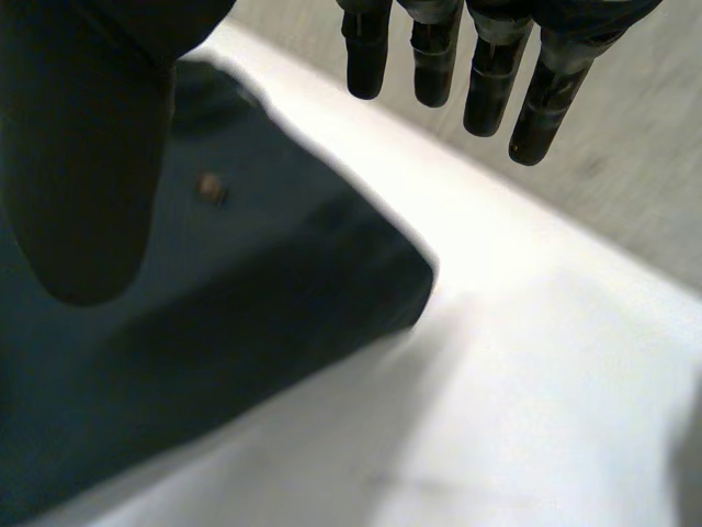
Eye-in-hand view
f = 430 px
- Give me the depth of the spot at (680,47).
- Approx. 470mm.
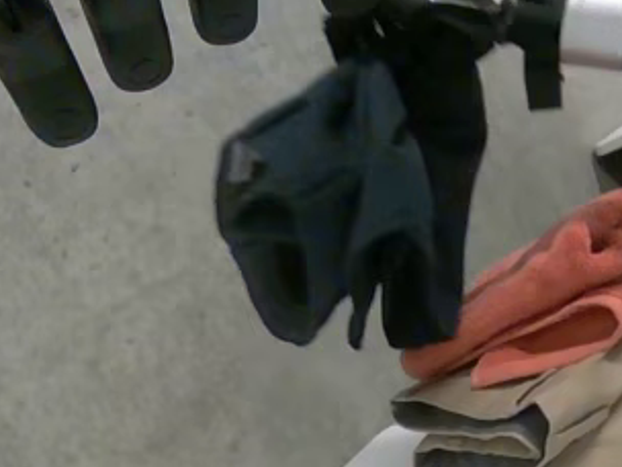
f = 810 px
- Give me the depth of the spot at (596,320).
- Approx. 570mm.
